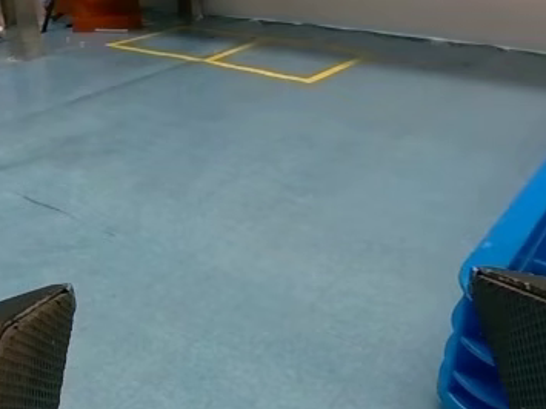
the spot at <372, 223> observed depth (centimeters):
36
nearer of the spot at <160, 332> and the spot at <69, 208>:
spot at <160, 332>
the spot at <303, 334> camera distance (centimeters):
27
